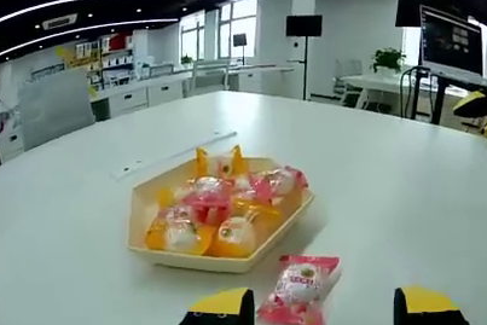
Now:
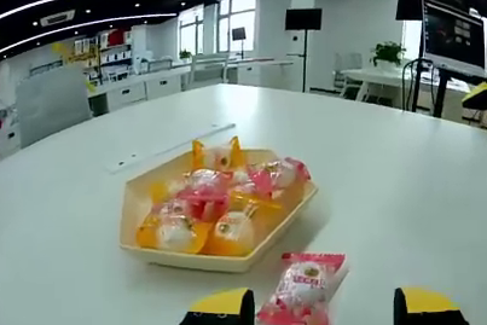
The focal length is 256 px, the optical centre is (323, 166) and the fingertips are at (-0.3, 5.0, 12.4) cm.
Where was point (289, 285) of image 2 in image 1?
[286, 285]
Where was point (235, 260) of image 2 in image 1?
[237, 261]
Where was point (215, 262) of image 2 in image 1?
[219, 263]
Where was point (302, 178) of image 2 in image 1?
[300, 186]
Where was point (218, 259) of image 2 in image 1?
[221, 260]
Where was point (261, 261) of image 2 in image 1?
[262, 262]
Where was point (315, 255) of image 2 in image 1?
[311, 258]
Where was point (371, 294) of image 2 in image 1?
[365, 293]
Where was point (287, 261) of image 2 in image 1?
[284, 263]
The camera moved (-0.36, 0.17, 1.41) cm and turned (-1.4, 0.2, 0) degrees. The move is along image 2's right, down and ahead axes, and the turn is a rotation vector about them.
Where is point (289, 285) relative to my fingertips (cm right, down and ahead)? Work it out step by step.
Same point in image 1: (286, 285)
Lens distortion: too large to triangulate
Depth ~ 16.0 cm
Right of the camera ~ -2.3 cm
Down from the camera ~ 8.1 cm
From the fingertips = (right, down, depth) - fingertips = (-2.3, 8.1, 16.0) - (-0.3, 5.0, 12.4) = (-2.0, 3.1, 3.6) cm
Between the fingers? no
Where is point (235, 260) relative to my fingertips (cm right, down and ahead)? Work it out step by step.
Same point in image 1: (237, 261)
Lens distortion: too large to triangulate
Depth ~ 15.9 cm
Right of the camera ~ -6.0 cm
Down from the camera ~ 6.4 cm
From the fingertips = (right, down, depth) - fingertips = (-6.0, 6.4, 15.9) - (-0.3, 5.0, 12.4) = (-5.7, 1.4, 3.5) cm
Between the fingers? no
